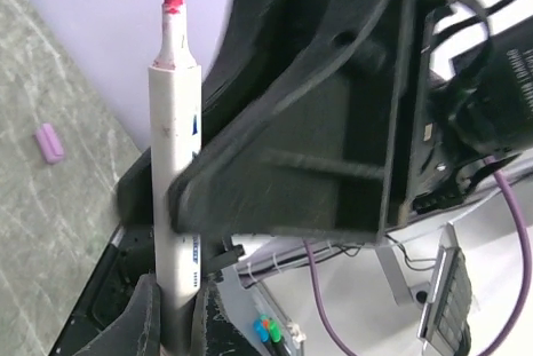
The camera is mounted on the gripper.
Consider two claims. First: the lilac cap @ [47, 137] is farther from the lens than the white pen @ [174, 74]. Second: the white pen @ [174, 74] is farther from the lens than the lilac cap @ [47, 137]. Which one is wrong, the first claim or the second claim?
The second claim.
If you covered the half of the photo that doesn't show the white pen @ [174, 74], which half would stay visible, left or right?
Left.
Which direction, left or right, do you sweep the lilac cap @ [47, 137] to get it closer to the gripper, as the camera sees it?
Right.
If the photo were rotated 180 degrees, which side of the lilac cap @ [47, 137] would the white pen @ [174, 74] be on, right or left?
Left.
